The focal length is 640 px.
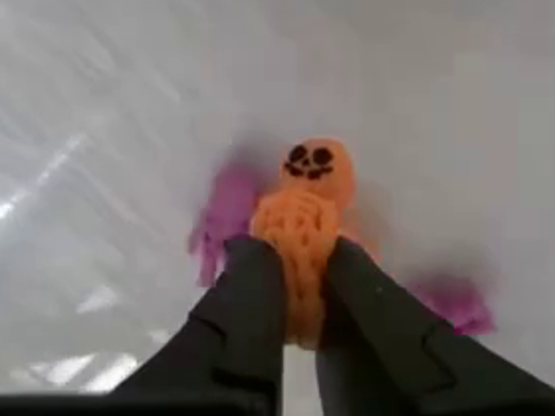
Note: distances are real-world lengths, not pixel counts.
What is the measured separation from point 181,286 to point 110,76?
0.065m

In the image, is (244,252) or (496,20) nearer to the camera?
(244,252)

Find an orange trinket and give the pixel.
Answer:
(306, 201)

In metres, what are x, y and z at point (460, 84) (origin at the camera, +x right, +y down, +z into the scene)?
(0.042, -0.028, 0.149)

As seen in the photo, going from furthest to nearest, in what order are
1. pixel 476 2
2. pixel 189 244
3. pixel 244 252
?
1. pixel 189 244
2. pixel 476 2
3. pixel 244 252

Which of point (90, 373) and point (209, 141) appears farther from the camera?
point (90, 373)

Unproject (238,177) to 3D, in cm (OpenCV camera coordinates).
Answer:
(-1.0, -0.8, 17.0)

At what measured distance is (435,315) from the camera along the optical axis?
79 millimetres

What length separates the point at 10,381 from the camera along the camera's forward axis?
22.5 centimetres

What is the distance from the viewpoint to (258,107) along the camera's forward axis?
0.161 meters

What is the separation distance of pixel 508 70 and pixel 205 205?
0.272ft

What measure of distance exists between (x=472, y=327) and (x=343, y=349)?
98mm

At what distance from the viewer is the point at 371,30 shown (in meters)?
0.147

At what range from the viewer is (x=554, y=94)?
14.6cm

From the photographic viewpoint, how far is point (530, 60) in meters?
0.144

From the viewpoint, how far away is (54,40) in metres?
0.162

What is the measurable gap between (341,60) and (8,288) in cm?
13.0

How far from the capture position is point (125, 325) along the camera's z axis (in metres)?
0.203
